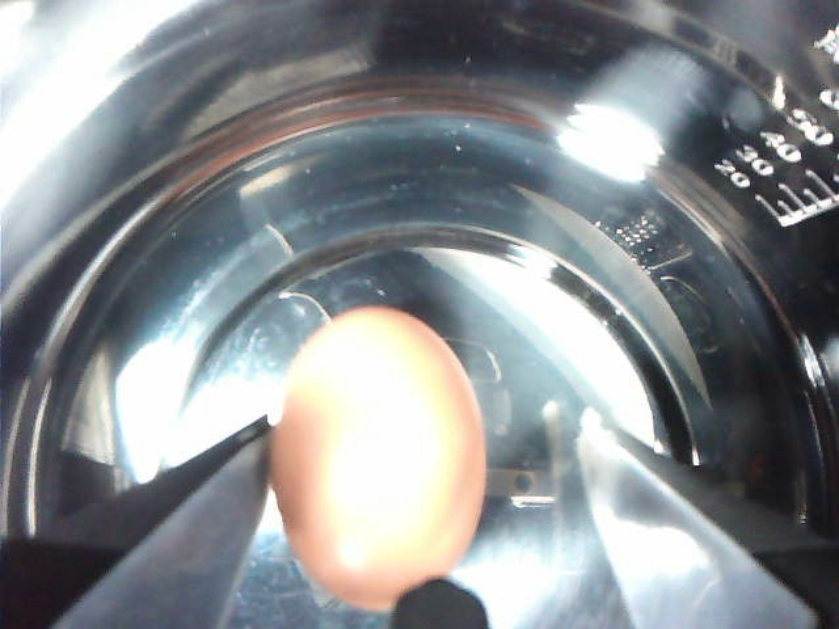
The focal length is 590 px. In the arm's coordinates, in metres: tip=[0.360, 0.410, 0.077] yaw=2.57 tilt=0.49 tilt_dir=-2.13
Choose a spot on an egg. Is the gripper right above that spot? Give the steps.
Egg: at (378, 452)
Going straight down, the gripper lands at: (429, 426)
Gap right in the image ≈ -0.008 m
Gap up in the image ≈ -0.002 m
Image right, in the arm's axes = (cos(yaw), sin(yaw)) = (cos(2.57), sin(2.57)) = (-0.841, 0.541)
Image up, in the arm's axes = (-sin(yaw), cos(yaw)) = (-0.541, -0.841)
Move = gap right × image right + gap up × image up = -0.008 × (-0.841, 0.541) + (-0.002) × (-0.541, -0.841) = (0.008, -0.003) m
New position = tip + move = (0.360, 0.410) + (0.008, -0.003) = (0.368, 0.407) m
Length of the move = √(0.008² + (-0.003)²) = 0.009 m
Lined up (within 0.02 m)? 0.009 < 0.02, so yes
